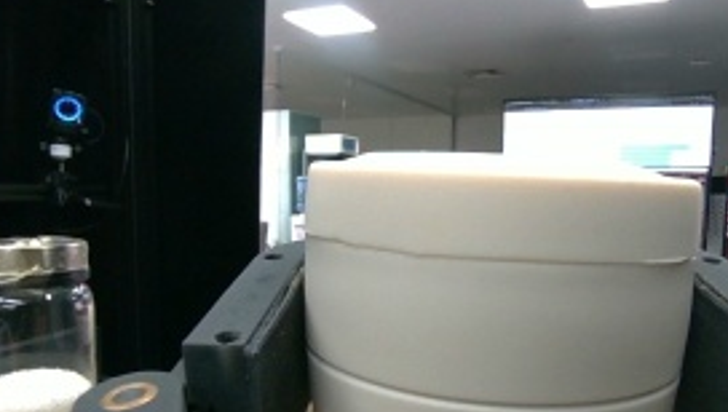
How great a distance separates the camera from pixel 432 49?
4.151 meters

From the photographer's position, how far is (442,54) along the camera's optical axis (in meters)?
4.236

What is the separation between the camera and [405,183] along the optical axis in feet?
0.219

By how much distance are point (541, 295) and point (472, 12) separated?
12.261 ft

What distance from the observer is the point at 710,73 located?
400.7 cm

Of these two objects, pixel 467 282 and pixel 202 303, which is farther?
pixel 202 303

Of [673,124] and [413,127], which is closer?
[673,124]

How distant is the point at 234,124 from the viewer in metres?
1.402

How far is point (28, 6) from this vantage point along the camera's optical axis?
1.382 meters

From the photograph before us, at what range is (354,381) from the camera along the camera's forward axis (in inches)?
2.91

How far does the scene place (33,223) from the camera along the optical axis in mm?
1374

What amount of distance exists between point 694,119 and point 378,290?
12.276 feet

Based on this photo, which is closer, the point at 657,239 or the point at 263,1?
the point at 657,239

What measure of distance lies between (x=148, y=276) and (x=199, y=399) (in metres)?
1.490

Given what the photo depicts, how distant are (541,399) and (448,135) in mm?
5246

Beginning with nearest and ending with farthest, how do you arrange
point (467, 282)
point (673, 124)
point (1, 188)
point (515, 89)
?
point (467, 282) < point (1, 188) < point (673, 124) < point (515, 89)

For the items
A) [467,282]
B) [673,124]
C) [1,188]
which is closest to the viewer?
[467,282]

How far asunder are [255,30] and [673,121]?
2.802m

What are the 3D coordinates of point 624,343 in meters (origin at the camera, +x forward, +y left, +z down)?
(0.066, -0.031, 0.016)

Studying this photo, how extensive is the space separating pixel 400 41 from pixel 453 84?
84.3 centimetres

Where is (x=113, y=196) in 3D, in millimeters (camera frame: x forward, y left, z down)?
(1462, 587, -20)

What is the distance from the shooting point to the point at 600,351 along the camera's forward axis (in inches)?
2.57

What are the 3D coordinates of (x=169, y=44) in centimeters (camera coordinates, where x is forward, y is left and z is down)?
(147.8, 45.6, -38.5)
